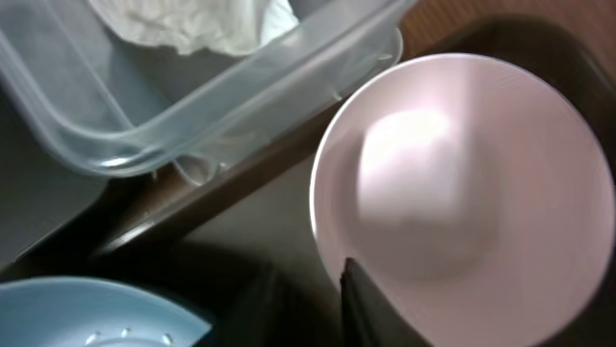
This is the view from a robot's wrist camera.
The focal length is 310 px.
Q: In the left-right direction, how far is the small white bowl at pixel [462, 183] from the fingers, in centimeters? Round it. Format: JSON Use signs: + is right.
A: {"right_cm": 8}
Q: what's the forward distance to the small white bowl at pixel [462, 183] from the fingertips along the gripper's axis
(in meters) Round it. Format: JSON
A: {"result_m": 0.07}
